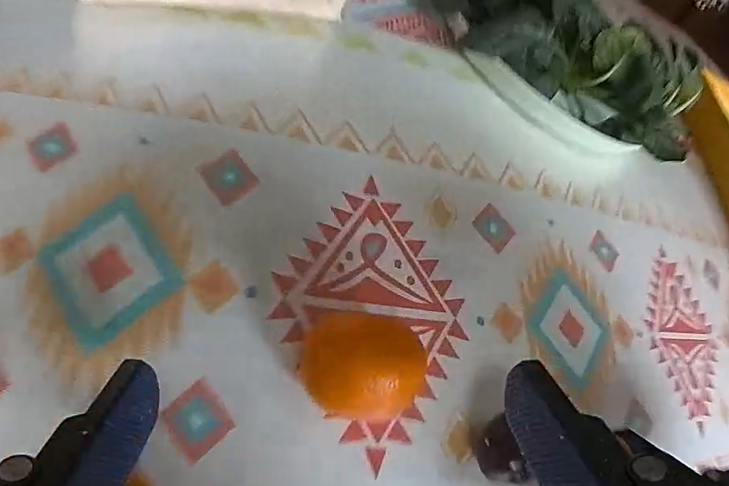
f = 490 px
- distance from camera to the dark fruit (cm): 14
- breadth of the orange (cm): 3
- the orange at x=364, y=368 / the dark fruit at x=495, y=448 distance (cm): 6
